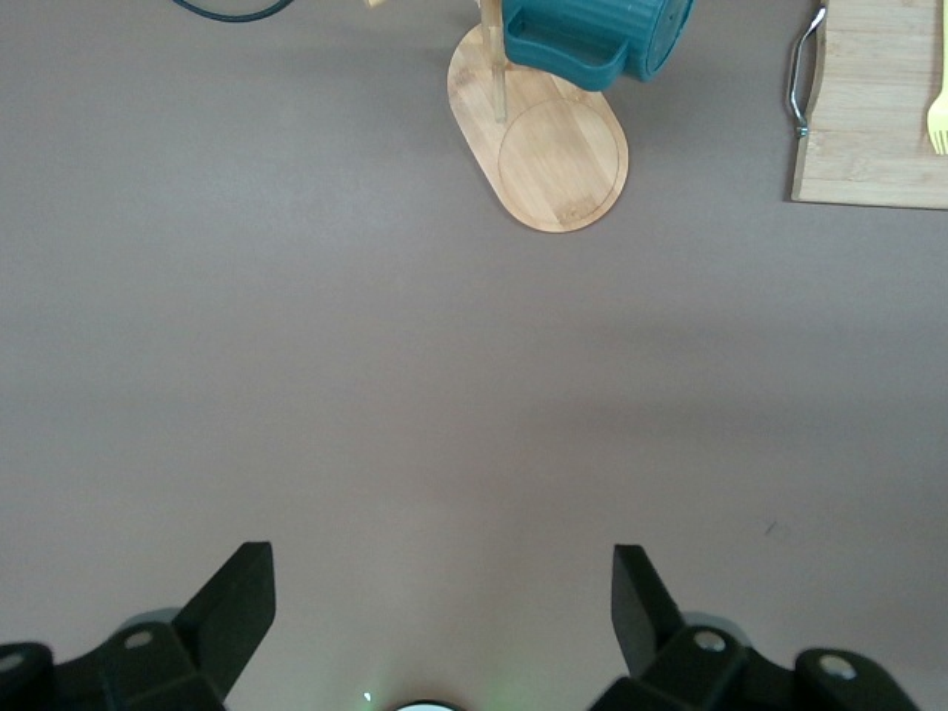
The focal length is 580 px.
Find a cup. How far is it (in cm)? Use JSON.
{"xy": [594, 31], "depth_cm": 33.4}
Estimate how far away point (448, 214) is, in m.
0.592
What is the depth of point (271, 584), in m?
0.159
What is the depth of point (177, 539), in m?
0.667
